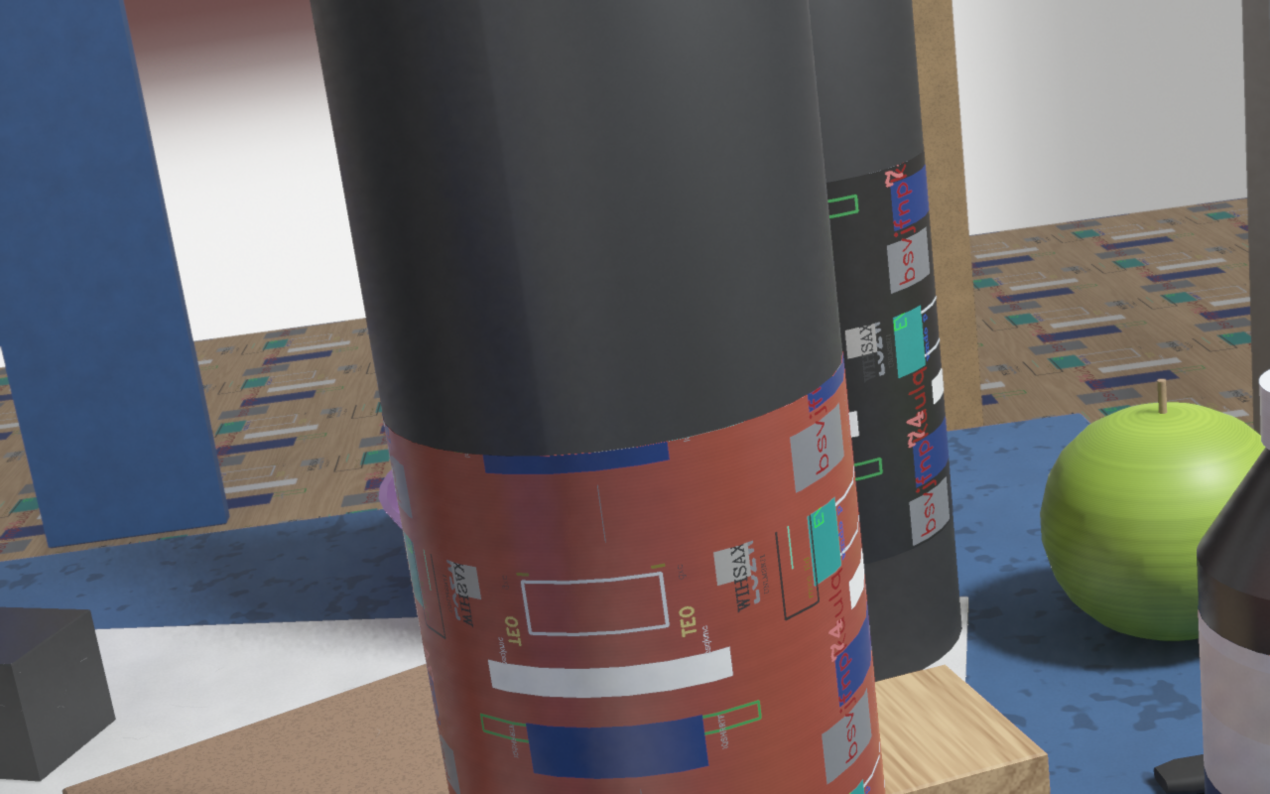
Seen from the camera, the surface at (64, 321) lies at a depth of 3.374 metres.
From the lens, the surface at (510, 534) is about 0.310 metres away.
From the surface at (510, 534) to the surface at (1160, 777) it is 0.239 metres.
The surface at (918, 783) has a depth from the camera of 0.395 metres.
The surface at (1171, 764) appears at a camera distance of 0.474 metres.
The vector from the surface at (918, 783) to the surface at (89, 335) has a length of 3.188 metres.
